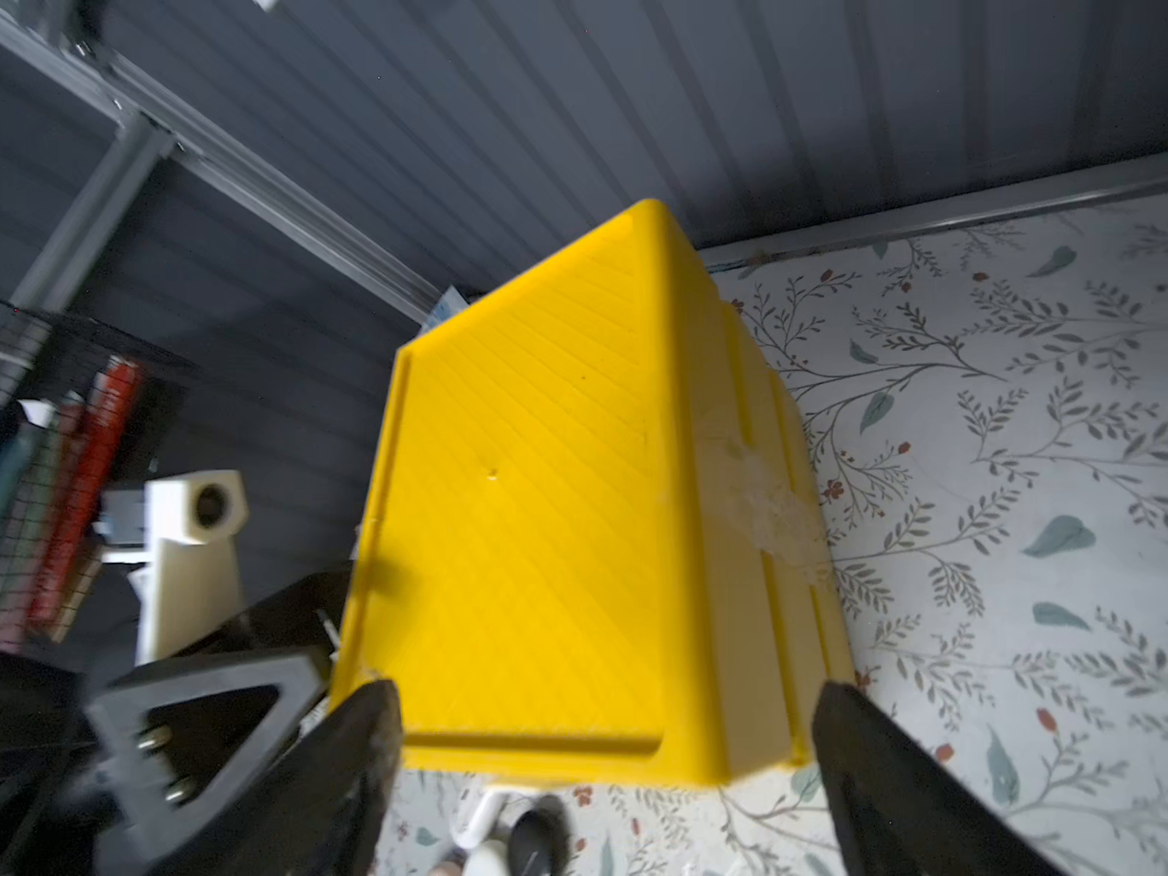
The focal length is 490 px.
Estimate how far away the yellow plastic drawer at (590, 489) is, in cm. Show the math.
Actual size ~ 19.9 cm
Endpoints: (583, 780), (597, 228)
Size in pixels = sqrt((597 - 583)**2 + (780 - 228)**2) = 552 px
Distance = focal length * actual size / size in pixels = 490 * 19.9 / 552 = 17.7 cm
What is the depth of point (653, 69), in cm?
35.1
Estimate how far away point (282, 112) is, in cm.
50.4
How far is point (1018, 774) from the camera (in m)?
0.24
